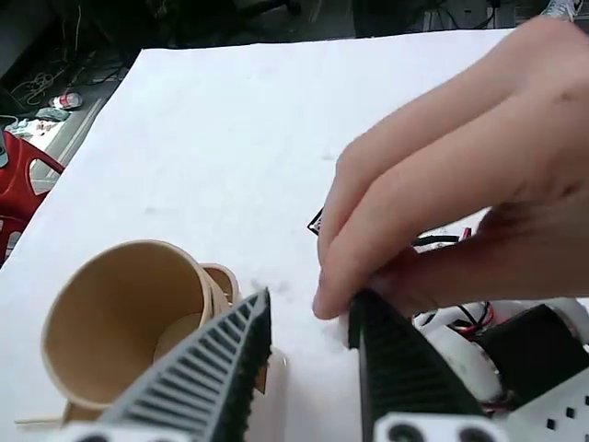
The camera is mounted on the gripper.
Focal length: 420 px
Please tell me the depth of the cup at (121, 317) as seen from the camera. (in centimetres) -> The camera is 20.9 centimetres from the cup at (121, 317).
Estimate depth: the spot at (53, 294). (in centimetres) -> Estimated at 39.3 centimetres.
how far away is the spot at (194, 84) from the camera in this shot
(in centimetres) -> 47.9 centimetres from the camera.
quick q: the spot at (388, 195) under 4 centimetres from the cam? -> No
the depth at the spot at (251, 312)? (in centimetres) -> It's roughly 12.0 centimetres from the lens.
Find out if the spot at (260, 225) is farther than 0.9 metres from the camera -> No
